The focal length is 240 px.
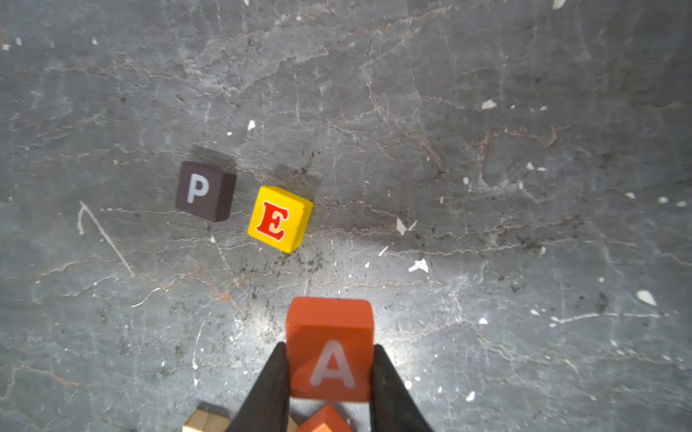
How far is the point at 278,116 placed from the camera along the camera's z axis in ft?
0.492

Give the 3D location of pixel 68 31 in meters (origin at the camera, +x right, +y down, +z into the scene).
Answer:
(-0.189, -0.123, 0.173)

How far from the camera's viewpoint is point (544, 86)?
0.122 m

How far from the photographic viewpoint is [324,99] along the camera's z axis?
0.143 meters

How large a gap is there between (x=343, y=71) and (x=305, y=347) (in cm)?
13.3

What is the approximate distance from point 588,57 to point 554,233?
82mm

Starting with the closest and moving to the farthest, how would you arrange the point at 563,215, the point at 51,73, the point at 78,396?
1. the point at 563,215
2. the point at 51,73
3. the point at 78,396

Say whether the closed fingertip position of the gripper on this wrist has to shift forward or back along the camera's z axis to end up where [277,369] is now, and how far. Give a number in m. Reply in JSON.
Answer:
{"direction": "back", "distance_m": 0.017}

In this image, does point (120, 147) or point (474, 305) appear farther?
point (120, 147)

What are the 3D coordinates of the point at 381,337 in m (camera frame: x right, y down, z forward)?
(0.030, 0.072, 0.152)

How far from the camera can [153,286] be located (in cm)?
18.2

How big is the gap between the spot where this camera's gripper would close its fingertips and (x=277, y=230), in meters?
0.069

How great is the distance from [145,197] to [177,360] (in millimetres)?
118

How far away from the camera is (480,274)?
0.450 feet

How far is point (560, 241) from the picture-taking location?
0.421 feet

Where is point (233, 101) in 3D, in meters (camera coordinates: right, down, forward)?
(-0.064, -0.068, 0.154)

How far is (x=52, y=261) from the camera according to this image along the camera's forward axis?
0.200m

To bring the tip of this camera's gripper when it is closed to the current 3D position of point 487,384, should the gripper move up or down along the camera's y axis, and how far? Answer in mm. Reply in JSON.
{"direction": "down", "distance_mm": 43}

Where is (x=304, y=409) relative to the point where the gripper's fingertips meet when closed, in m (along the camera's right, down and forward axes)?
(-0.020, 0.075, 0.073)

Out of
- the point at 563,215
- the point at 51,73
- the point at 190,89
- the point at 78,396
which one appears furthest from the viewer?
the point at 78,396

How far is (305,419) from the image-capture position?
0.169 m

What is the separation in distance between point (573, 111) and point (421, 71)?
0.077 metres

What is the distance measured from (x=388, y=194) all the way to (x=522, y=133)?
7.4 cm

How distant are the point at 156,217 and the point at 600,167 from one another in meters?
0.269

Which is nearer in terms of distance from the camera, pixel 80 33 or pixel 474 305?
pixel 474 305

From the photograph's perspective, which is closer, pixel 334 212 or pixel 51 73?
pixel 334 212

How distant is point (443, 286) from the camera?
0.142 meters
